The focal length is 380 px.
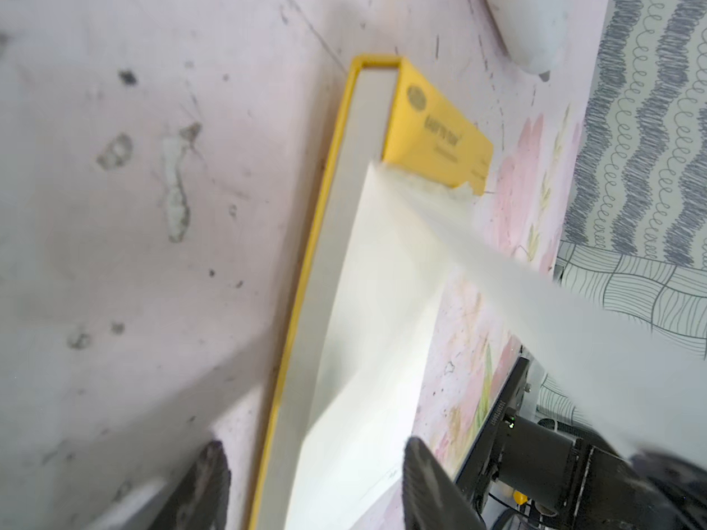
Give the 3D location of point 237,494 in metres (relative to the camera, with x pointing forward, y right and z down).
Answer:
(0.106, -0.033, 0.060)

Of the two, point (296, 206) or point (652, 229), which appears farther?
point (652, 229)

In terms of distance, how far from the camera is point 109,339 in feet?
0.213

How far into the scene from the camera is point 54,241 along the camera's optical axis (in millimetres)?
54

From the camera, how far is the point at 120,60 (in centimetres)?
5.5

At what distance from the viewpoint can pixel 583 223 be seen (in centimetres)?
58.5

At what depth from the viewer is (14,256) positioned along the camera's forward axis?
5.0cm

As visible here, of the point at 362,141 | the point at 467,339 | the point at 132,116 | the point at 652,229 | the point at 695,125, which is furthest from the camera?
the point at 652,229

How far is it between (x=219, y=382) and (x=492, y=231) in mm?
212

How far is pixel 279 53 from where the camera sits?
0.262ft

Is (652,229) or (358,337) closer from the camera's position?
(358,337)

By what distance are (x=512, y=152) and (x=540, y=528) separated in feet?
1.031

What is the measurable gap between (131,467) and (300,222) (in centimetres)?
6.4

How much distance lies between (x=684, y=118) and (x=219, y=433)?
603mm

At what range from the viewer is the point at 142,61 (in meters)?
0.058

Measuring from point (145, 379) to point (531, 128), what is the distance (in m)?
0.281

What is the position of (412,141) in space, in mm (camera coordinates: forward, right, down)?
(92, 14, -28)

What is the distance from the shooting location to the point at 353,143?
0.088m

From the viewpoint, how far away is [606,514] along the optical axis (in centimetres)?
32.6

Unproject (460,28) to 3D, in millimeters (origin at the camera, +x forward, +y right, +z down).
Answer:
(148, 41, -86)

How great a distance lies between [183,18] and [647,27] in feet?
1.923

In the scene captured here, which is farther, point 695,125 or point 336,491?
point 695,125

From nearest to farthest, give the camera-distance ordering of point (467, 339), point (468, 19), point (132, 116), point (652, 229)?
1. point (132, 116)
2. point (468, 19)
3. point (467, 339)
4. point (652, 229)
